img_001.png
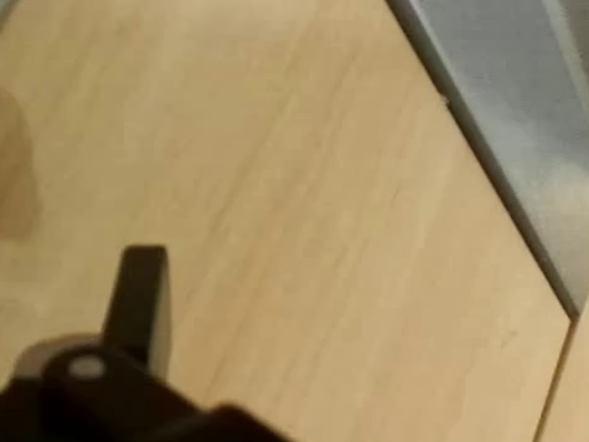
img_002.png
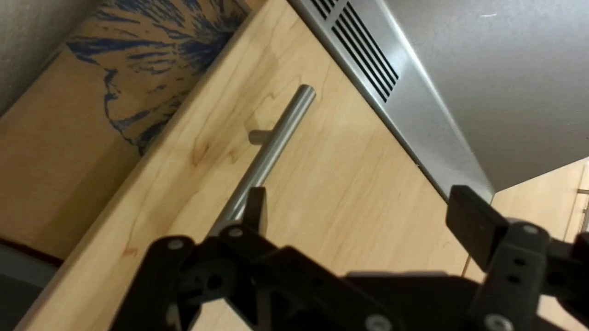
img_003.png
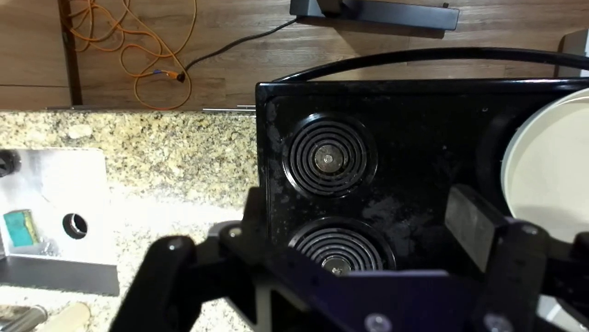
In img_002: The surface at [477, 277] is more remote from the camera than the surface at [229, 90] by 0.234 metres.
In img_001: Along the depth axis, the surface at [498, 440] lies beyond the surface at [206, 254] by 0.160 metres.
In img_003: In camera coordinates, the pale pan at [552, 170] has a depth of 0.513 metres.
